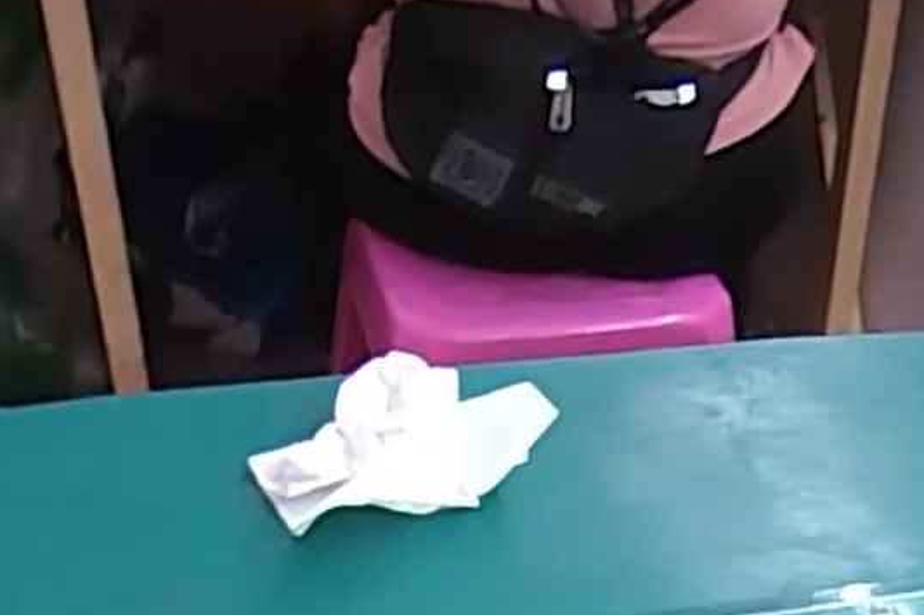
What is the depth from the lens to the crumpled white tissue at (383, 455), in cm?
45.1
